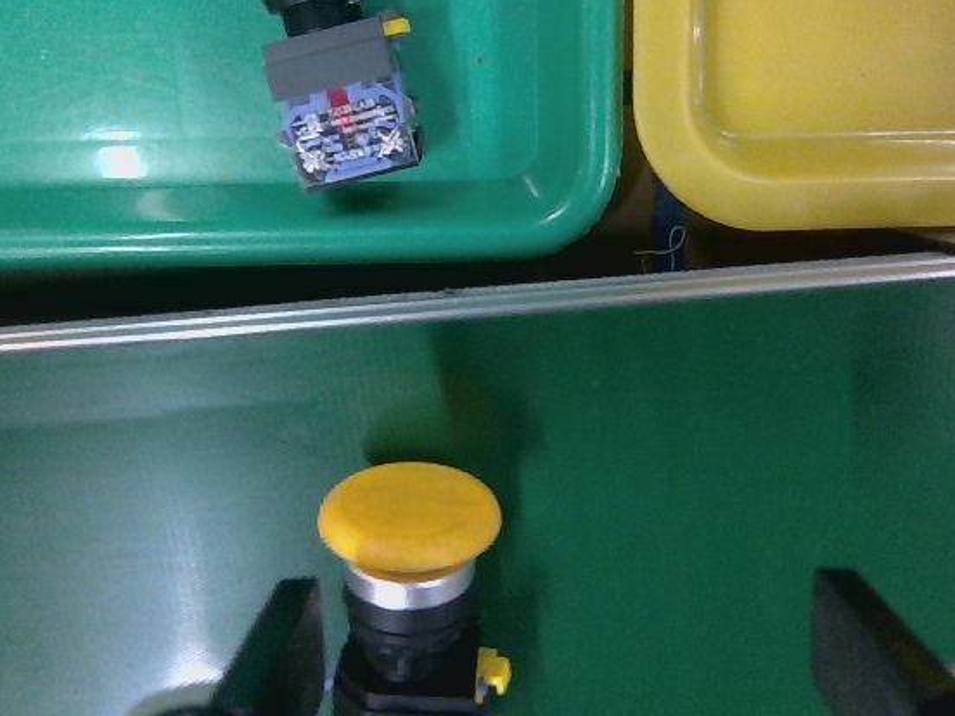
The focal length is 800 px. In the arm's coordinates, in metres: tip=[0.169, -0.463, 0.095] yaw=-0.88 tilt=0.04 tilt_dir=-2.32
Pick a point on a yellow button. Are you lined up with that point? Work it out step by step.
Yellow button: at (403, 521)
Going straight down, the gripper lands at: (550, 521)
Offset right in the image ≈ -0.032 m
Offset up in the image ≈ 0.012 m
Image right, in the arm's axes = (cos(yaw), sin(yaw)) = (cos(-0.88), sin(-0.88)) = (0.637, -0.771)
Image up, in the arm's axes = (-sin(yaw), cos(yaw)) = (0.771, 0.637)
Move = offset right × image right + offset up × image up = -0.032 × (0.637, -0.771) + 0.012 × (0.771, 0.637) = (-0.011, 0.032) m
Target = tip + move = (0.169, -0.463) + (-0.011, 0.032) = (0.158, -0.431) m
Distance to move = √((-0.011)² + 0.032²) = 0.034 m
Lined up (within 0.02 m)? 0.034 ≥ 0.02, so no
